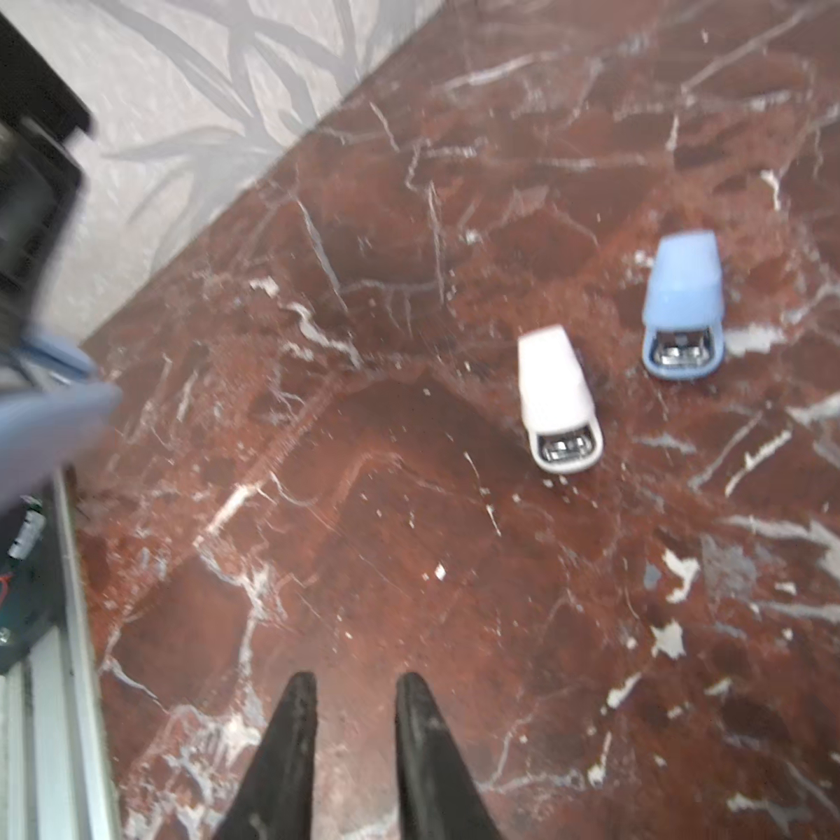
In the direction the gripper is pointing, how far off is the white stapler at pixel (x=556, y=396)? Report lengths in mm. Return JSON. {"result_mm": 106}
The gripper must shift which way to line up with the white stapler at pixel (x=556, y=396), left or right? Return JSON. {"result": "right"}
